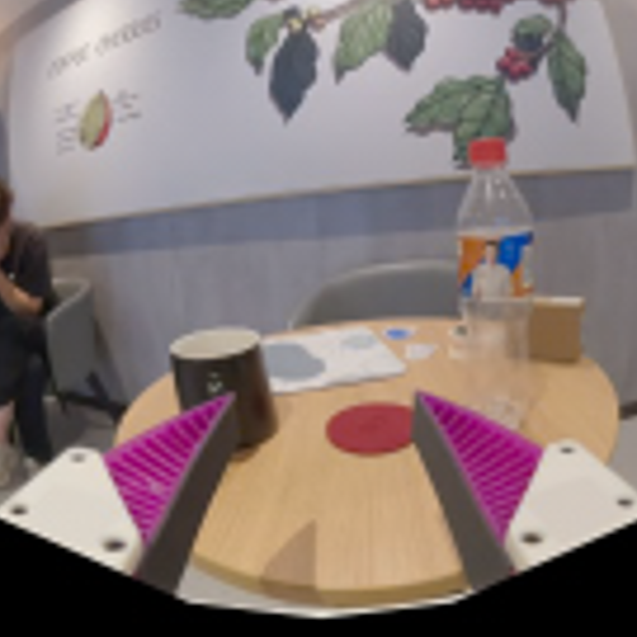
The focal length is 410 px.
Of the point at (92, 417) and the leaf mural at pixel (384, 25), the one nearer the lens is the leaf mural at pixel (384, 25).
Of the point at (544, 360) and the point at (455, 563), the one nearer the lens is the point at (455, 563).
Of the point at (327, 502) and the point at (243, 224), the one nearer the lens is the point at (327, 502).
Of the point at (587, 436) and the point at (384, 30), the one nearer the lens is the point at (587, 436).
